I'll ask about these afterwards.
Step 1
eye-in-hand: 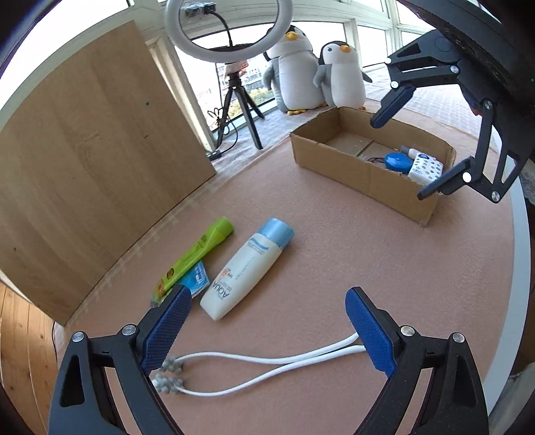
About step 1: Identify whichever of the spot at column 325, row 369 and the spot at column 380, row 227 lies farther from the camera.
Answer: the spot at column 380, row 227
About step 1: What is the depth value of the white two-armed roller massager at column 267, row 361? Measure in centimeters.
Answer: 18.0 cm
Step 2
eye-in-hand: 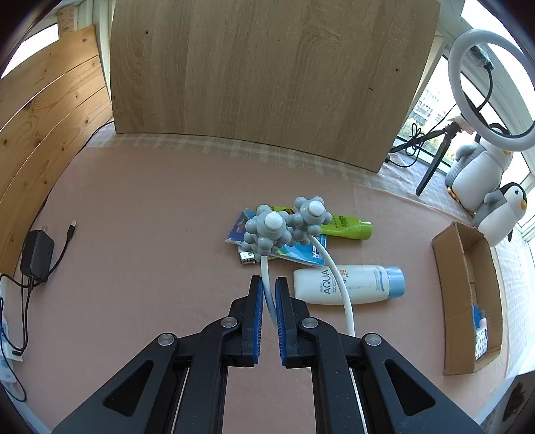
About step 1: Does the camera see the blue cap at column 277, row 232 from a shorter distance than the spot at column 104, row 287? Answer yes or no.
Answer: yes
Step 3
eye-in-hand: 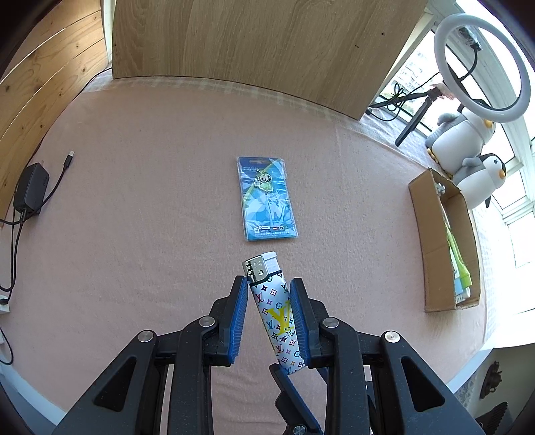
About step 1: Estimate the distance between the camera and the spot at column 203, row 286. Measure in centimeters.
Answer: 24.1 cm
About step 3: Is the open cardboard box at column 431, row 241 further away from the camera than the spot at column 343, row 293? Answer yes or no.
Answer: yes
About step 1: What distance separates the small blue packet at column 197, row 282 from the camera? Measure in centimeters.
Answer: 24.6 cm
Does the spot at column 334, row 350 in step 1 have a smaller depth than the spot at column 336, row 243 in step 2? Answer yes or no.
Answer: yes
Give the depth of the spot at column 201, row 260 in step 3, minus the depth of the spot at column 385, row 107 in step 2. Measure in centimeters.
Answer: -7.1 cm
